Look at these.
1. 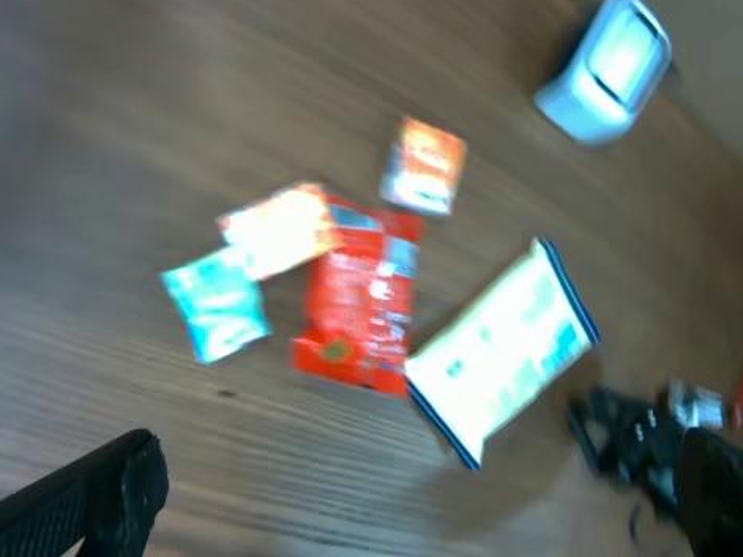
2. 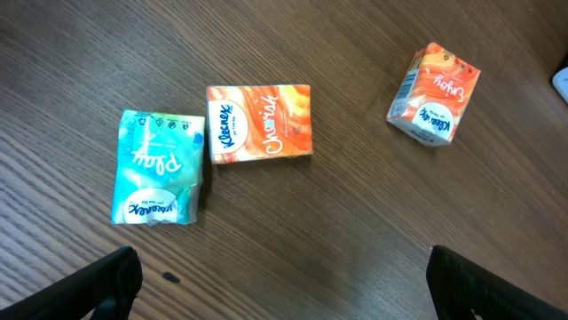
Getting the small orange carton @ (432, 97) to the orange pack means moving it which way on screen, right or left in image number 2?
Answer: left
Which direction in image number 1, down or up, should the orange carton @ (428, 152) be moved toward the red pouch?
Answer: down
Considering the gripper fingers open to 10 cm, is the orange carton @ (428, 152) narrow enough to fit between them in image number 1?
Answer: yes
